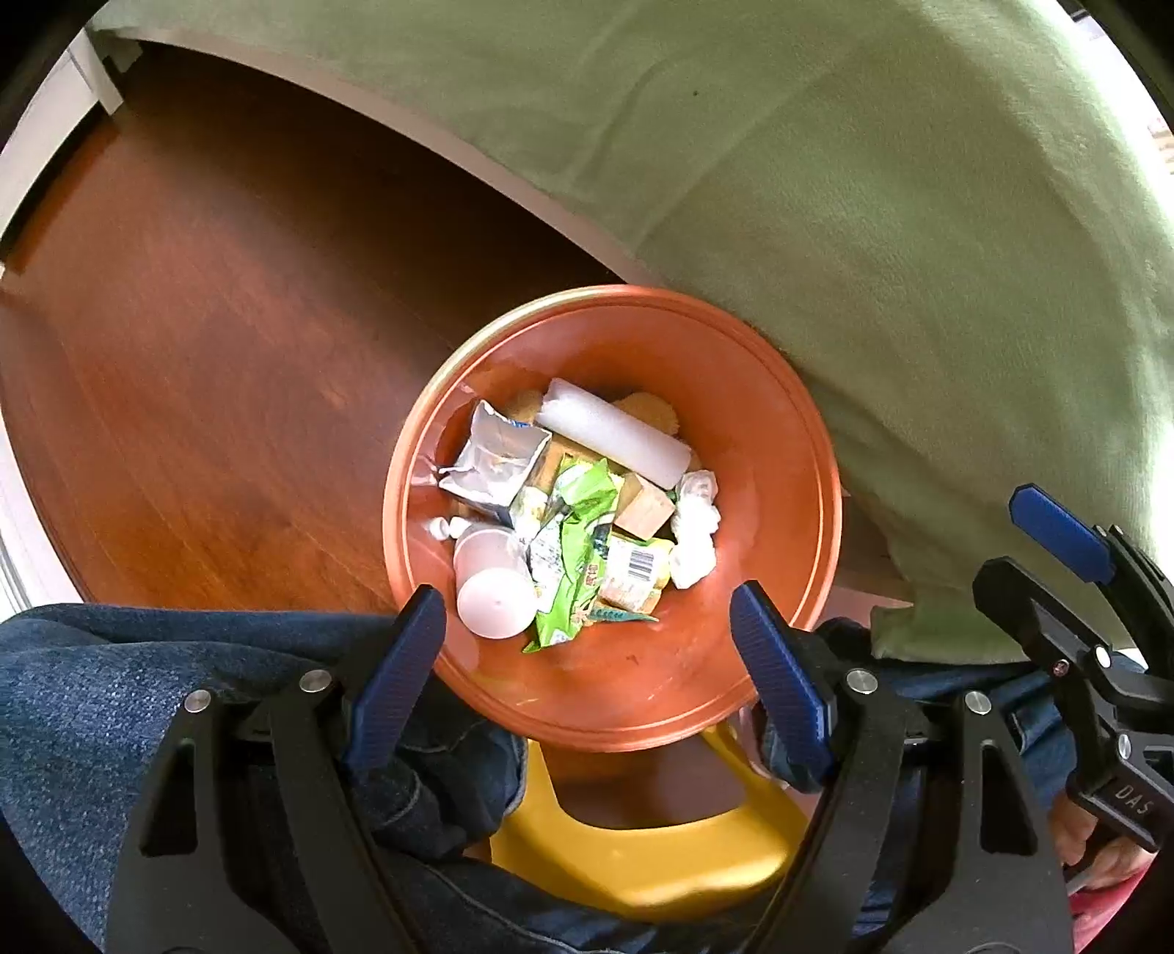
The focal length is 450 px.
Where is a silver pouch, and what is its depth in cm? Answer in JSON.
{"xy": [495, 458], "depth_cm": 25.0}
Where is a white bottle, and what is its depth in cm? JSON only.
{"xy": [495, 587], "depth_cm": 23.5}
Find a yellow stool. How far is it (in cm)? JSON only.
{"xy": [638, 859], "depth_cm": 24.9}
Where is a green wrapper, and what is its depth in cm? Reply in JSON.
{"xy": [579, 543], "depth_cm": 27.5}
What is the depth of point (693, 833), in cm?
27.5
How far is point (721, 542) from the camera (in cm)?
32.9
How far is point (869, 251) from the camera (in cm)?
13.2
